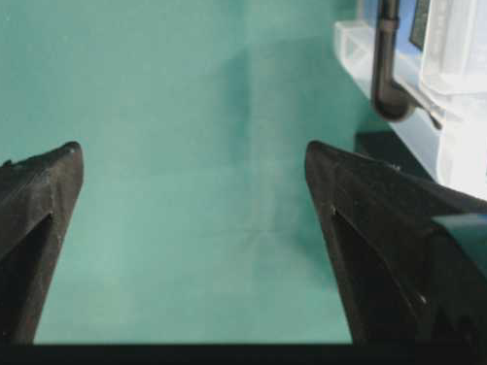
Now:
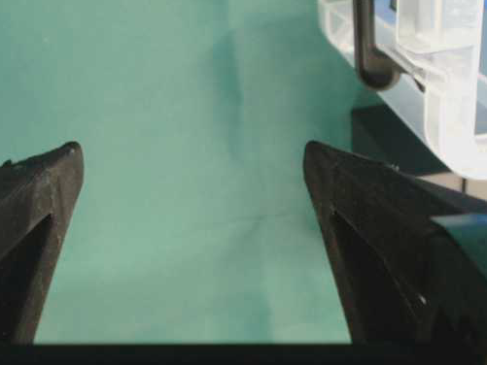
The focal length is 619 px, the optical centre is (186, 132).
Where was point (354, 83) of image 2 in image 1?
[363, 109]
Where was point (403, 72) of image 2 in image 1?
[419, 106]
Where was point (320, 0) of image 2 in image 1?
[337, 24]
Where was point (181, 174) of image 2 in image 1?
[182, 181]
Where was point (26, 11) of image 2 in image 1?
[47, 8]
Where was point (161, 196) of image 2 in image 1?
[161, 202]
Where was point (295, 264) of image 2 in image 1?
[284, 279]
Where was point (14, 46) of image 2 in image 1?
[30, 41]
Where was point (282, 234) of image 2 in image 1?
[275, 249]
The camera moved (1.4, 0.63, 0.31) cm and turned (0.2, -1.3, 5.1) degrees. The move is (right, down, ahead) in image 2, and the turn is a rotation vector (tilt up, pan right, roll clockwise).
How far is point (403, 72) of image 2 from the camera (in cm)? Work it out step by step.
Same point in image 1: (419, 106)
Lens distortion: small
With the camera's turn undone = (419, 106) rotated by (-0.2, 1.3, -5.1) degrees = (432, 87)
Parallax in x = 432 - 403 = 29 px
Pixels from centre = 432 - 186 = 246 px
Depth = (focal length · move right - pixels from centre · move ahead) / parallax = (619 · 1.4 - 246 · 0.31) / 29 = (866.6 - 76.26) / 29 = 790.34 / 29 = 27.3 cm
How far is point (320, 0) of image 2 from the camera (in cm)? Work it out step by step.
Same point in image 1: (337, 24)
Lens distortion: small
With the camera's turn undone = (337, 24) rotated by (-0.2, 1.3, -5.1) degrees = (342, 12)
Parallax in x = 342 - 320 = 22 px
Pixels from centre = 342 - 186 = 156 px
Depth = (focal length · move right - pixels from centre · move ahead) / parallax = (619 · 1.4 - 156 · 0.31) / 22 = (866.6 - 48.36) / 22 = 818.24 / 22 = 37.2 cm
